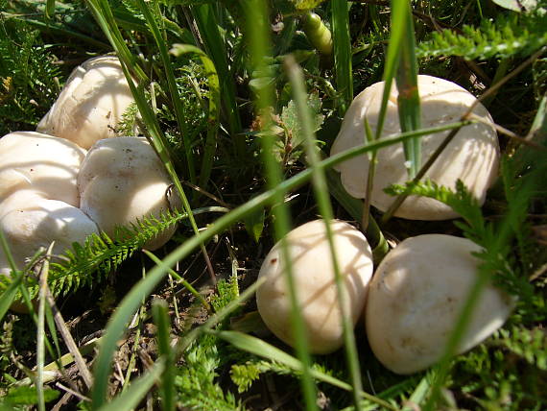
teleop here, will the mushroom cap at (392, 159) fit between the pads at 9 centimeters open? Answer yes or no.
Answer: yes
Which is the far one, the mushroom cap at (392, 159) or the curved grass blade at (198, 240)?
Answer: the mushroom cap
